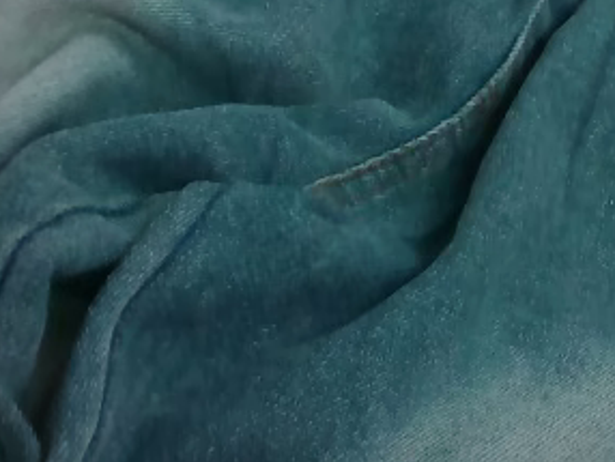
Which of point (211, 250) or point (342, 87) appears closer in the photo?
point (211, 250)

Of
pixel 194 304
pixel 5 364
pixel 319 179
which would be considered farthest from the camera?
pixel 319 179

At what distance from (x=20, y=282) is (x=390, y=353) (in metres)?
0.08

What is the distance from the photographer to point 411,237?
30.8 cm

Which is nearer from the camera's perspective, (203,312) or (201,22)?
(203,312)

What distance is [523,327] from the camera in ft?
0.99

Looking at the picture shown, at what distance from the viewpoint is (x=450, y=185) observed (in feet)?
1.06

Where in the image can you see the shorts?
(340,207)

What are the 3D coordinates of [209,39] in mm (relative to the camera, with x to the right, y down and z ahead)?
(-24, -46, 315)

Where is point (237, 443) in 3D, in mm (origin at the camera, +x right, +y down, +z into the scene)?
(-13, 41, 257)

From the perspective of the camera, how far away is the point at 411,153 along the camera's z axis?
1.056 feet

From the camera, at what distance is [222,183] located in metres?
0.28

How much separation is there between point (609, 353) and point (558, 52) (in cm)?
8.5

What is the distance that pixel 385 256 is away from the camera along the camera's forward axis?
29.8 cm

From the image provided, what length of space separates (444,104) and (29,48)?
103mm

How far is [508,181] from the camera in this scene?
0.32m

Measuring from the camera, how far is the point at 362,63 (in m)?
0.33
